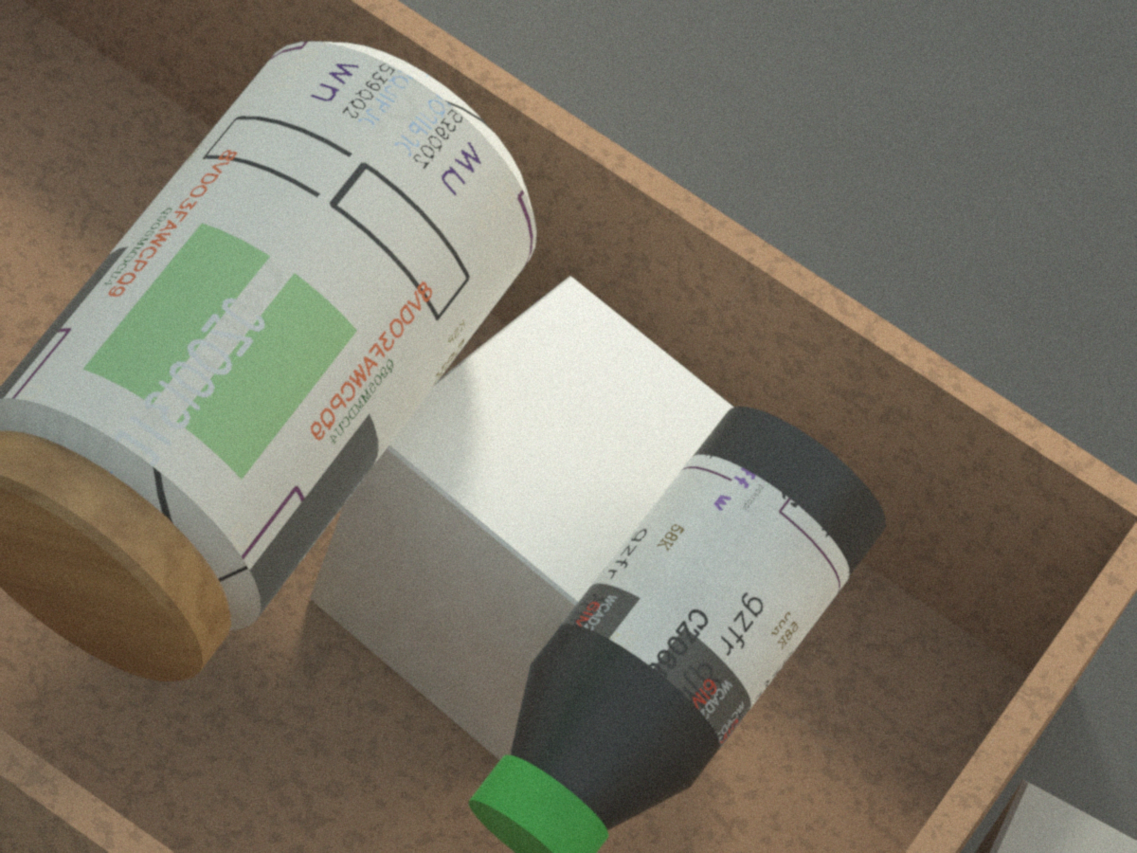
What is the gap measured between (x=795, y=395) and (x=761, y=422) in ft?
0.379

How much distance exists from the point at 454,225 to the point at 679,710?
0.122 meters

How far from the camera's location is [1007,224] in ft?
3.531

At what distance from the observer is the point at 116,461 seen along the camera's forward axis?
789 mm

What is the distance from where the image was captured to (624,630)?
817 millimetres

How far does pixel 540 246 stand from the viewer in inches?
38.16

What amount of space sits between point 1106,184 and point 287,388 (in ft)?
1.230

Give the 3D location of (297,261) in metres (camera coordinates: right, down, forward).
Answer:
(-0.060, -0.037, 0.813)

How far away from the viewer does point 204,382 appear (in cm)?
79.7

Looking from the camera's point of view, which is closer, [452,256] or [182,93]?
[452,256]

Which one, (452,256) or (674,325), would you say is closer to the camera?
(452,256)

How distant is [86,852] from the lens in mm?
778

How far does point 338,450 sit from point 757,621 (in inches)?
4.01

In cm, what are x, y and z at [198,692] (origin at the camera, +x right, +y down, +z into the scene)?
(-9.1, 6.5, 89.3)

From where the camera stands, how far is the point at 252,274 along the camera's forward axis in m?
0.809

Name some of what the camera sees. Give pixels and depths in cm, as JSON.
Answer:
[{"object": "box", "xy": [510, 502], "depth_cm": 86.5}, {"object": "bottle", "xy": [679, 634], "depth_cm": 81.6}]

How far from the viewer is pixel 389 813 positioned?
0.886 meters

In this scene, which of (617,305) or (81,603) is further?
(617,305)
